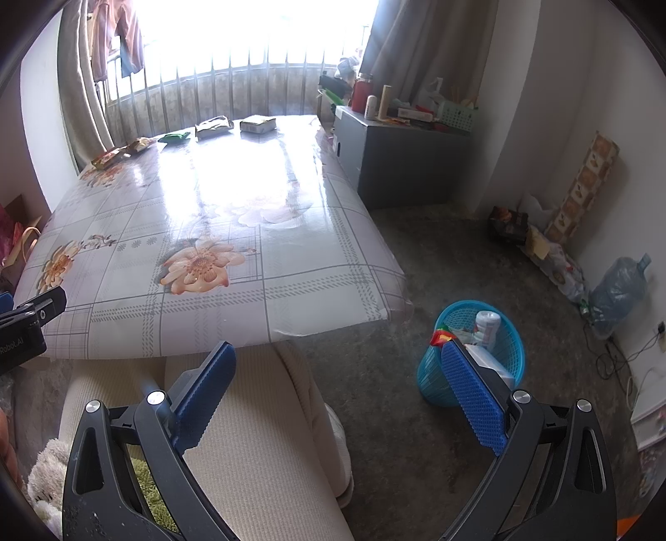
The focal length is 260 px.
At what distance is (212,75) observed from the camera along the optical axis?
139.0cm

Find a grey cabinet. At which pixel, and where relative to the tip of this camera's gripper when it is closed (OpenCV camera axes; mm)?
(400, 162), offset (251, -503, 863)

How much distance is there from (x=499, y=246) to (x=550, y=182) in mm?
662

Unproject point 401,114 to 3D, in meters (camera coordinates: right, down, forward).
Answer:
(0.268, -0.702, 0.952)

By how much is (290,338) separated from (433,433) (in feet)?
1.913

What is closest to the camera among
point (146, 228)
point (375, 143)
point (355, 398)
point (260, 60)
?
point (146, 228)

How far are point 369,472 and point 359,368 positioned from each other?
288mm

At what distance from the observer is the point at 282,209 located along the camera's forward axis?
299mm

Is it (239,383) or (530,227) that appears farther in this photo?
(530,227)

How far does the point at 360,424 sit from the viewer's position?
558 mm

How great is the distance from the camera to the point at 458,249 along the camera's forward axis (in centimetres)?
103.5

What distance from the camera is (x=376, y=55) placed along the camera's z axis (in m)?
0.827

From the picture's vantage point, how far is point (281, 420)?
19.7 centimetres

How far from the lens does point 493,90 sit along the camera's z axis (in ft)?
2.758

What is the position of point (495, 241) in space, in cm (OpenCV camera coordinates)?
(77.8, -15.8, 111.6)

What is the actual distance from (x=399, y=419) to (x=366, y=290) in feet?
1.688

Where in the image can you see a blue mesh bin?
(433, 378)

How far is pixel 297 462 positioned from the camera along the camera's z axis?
0.571 ft

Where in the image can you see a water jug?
(616, 291)

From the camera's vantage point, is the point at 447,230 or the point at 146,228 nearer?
the point at 146,228
